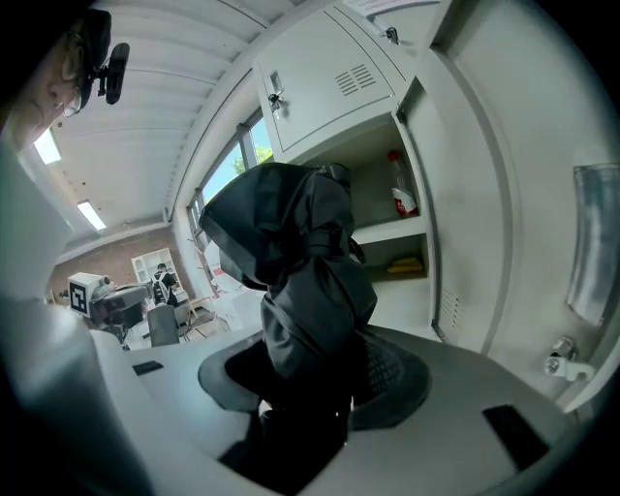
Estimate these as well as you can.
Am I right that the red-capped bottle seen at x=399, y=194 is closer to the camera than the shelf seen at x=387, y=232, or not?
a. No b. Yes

a. No

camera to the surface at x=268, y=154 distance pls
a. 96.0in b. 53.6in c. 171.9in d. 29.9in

b. 53.6in

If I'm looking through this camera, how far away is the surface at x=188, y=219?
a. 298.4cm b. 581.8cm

a. 298.4cm

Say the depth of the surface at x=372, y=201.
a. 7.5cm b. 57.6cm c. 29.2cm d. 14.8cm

b. 57.6cm

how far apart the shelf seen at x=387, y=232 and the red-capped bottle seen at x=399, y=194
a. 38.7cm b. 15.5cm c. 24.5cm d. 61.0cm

c. 24.5cm

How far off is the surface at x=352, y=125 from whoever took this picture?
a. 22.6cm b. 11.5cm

a. 22.6cm

